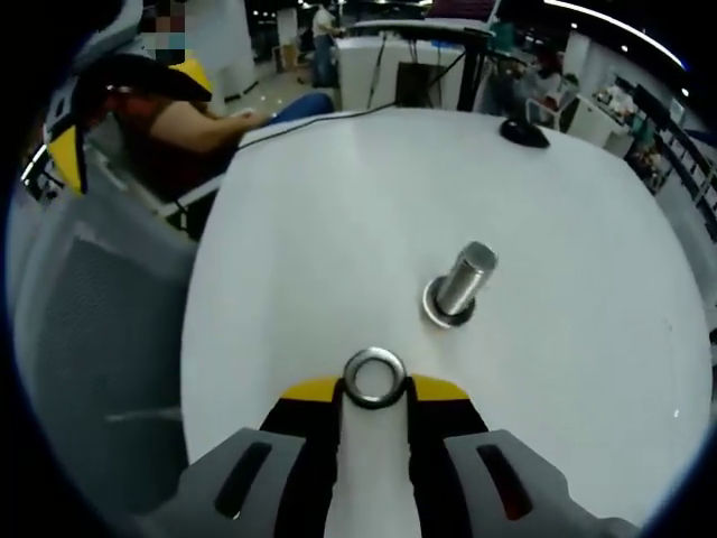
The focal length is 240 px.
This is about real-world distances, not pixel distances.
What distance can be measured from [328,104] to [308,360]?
76.8 cm

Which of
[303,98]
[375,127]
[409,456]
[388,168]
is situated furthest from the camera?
[303,98]

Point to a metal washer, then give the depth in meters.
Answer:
[374, 376], 0.139 meters

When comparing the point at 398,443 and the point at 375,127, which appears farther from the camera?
the point at 375,127

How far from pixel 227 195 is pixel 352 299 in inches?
7.88

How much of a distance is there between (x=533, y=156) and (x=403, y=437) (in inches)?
16.02

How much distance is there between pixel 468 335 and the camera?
0.149 metres

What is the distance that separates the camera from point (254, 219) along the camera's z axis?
210mm

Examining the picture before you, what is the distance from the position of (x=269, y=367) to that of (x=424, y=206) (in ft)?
0.606

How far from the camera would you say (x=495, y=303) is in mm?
160

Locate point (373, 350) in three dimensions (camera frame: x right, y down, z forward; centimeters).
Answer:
(0.4, 4.5, 13.5)

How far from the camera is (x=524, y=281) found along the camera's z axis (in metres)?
0.167

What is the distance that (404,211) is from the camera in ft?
0.678

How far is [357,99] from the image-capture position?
1.646 metres

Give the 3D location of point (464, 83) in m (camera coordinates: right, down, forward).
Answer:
(0.273, -0.533, 0.463)

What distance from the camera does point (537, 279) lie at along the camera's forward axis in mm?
168

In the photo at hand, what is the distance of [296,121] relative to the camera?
12.71 inches

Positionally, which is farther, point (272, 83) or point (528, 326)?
point (272, 83)
